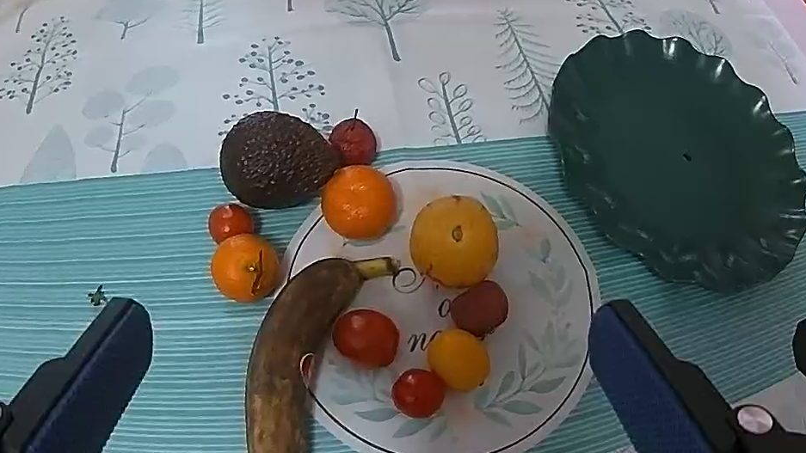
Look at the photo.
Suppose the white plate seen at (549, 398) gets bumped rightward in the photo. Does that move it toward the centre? no
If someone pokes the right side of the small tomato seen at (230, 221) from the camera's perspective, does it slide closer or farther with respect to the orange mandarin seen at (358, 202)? farther
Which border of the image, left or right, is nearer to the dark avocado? left
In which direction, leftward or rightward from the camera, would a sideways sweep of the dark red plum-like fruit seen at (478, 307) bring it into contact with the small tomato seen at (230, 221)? leftward
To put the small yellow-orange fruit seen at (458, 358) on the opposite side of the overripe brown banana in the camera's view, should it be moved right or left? left
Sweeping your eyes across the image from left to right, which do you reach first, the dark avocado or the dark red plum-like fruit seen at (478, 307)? the dark avocado
